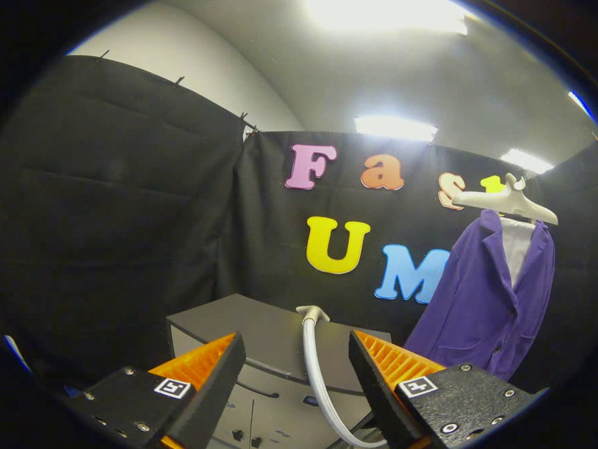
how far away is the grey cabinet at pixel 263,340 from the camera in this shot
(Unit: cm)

Around 44.3 centimeters.

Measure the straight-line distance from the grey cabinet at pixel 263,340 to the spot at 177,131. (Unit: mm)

Around 1026 millimeters.

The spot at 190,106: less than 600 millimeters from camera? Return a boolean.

False

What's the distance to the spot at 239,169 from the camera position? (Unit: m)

Around 1.173 meters.

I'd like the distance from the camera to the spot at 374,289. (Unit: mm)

Around 993 millimeters.

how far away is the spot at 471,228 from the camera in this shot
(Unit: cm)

Around 44.0 centimeters.

